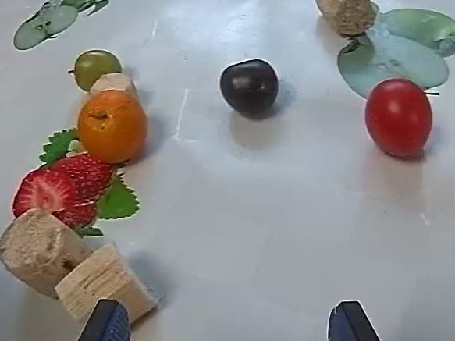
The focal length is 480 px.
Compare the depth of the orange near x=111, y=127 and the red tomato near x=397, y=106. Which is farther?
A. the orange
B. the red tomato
A. the orange
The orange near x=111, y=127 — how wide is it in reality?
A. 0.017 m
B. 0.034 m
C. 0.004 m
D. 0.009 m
B. 0.034 m
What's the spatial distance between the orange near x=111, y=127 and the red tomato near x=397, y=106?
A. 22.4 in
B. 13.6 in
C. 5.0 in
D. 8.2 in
C. 5.0 in
